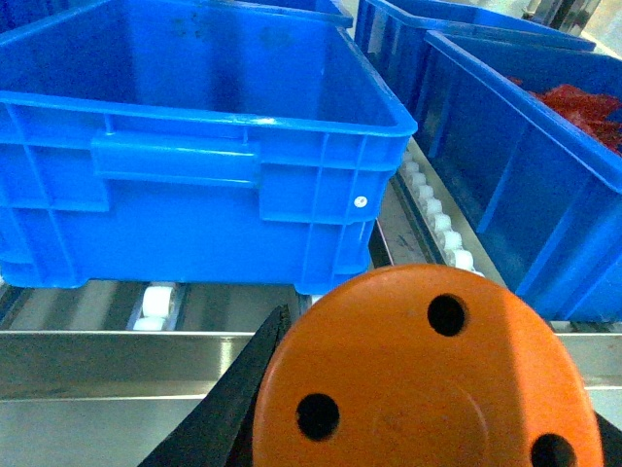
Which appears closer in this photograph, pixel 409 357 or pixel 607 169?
pixel 409 357

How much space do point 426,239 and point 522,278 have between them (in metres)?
0.14

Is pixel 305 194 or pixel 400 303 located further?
pixel 305 194

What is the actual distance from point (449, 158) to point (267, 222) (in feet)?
1.21

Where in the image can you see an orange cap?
(428, 379)

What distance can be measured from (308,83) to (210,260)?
16.53 inches

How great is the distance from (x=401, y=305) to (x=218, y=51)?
621mm

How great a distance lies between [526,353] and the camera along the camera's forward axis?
0.07 meters

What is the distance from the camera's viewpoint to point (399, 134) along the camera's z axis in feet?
0.83

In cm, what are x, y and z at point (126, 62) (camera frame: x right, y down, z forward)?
(-27.1, -25.5, 54.6)

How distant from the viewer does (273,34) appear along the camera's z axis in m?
0.58

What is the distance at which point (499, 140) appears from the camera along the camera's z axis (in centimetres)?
42.4

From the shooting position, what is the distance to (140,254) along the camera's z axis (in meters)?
0.30

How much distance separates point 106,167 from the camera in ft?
0.78

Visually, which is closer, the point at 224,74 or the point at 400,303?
the point at 400,303

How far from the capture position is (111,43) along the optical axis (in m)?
0.49

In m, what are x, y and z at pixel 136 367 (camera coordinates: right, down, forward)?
(-0.133, 0.092, 0.283)

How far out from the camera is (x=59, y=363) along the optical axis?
0.27 metres
